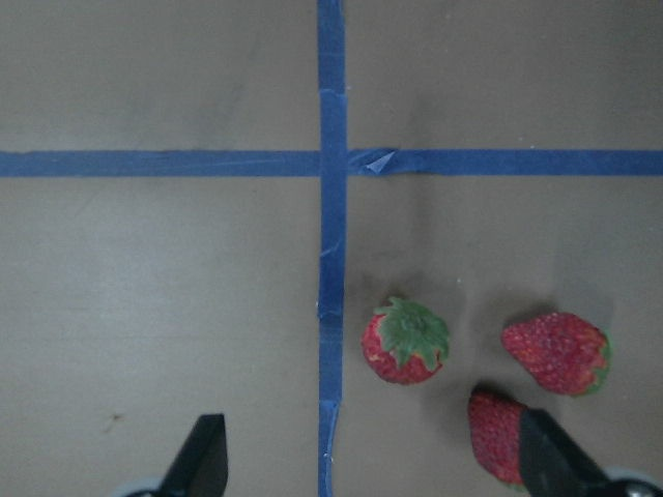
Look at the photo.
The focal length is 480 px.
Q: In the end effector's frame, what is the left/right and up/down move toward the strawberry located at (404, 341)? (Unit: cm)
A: 1.4 right, 2.3 up
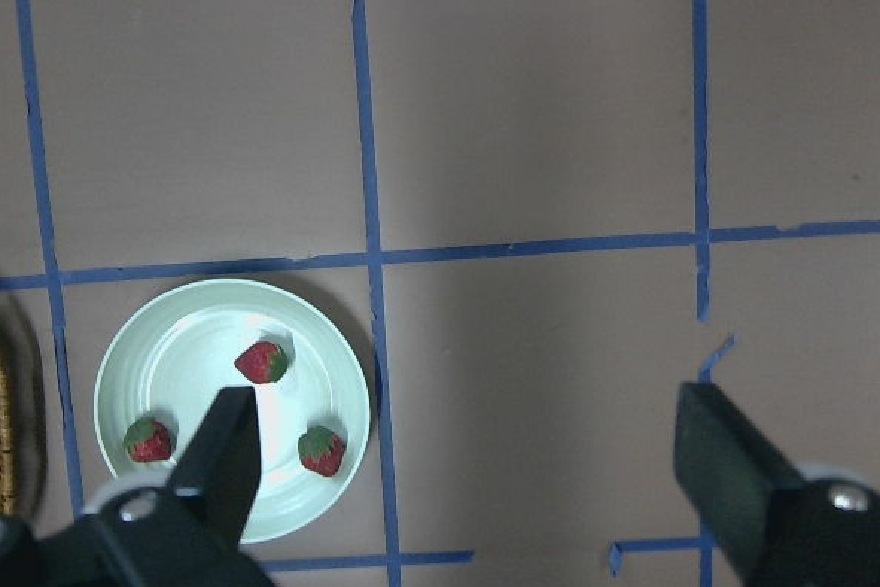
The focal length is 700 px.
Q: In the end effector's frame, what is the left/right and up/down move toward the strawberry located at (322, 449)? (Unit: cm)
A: 8.4 left, 17.8 down
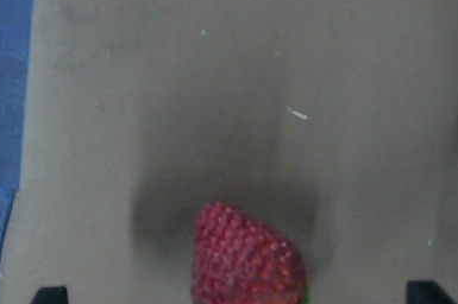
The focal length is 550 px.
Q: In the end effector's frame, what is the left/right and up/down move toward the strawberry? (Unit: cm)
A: 0.3 right, 1.3 up
